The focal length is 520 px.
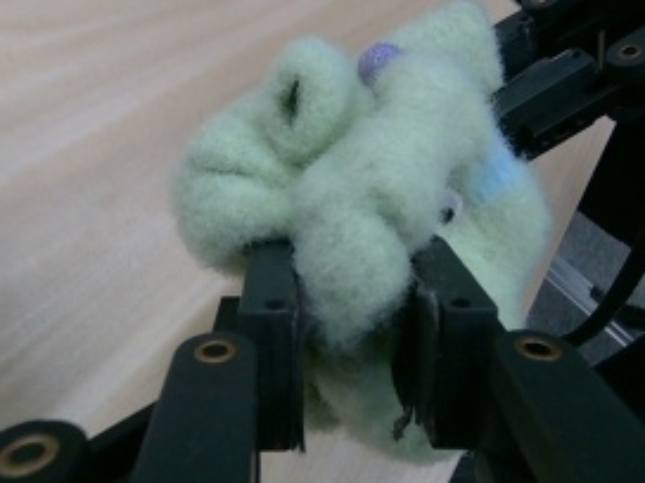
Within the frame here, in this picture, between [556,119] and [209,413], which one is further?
[556,119]

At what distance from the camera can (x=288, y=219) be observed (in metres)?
0.09

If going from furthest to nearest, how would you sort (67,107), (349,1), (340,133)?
(349,1), (67,107), (340,133)

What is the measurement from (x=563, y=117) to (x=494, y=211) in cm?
5.2

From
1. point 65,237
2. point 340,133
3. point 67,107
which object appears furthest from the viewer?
point 67,107

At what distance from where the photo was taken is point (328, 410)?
3.83 inches

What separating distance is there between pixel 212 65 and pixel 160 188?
3.02 inches

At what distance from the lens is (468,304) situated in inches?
2.96

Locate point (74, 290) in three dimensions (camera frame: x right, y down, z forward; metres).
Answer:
(-0.082, 0.016, 0.166)

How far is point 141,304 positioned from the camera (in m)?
0.17

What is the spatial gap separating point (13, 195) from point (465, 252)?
0.15 meters

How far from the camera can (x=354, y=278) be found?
0.272ft

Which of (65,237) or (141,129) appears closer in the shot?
(65,237)

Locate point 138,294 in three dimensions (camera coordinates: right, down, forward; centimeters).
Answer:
(-6.3, 1.8, 17.4)

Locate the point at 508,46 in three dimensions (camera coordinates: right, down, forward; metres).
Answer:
(0.052, -0.055, 0.145)

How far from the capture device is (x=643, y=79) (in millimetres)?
130

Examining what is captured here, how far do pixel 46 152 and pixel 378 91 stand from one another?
5.73 inches

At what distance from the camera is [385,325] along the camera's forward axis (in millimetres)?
88

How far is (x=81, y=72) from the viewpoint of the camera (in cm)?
20.7

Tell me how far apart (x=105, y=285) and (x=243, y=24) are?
0.528 ft

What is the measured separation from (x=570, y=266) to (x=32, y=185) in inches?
50.94

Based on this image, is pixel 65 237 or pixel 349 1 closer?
pixel 65 237

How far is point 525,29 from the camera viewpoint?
5.75 inches
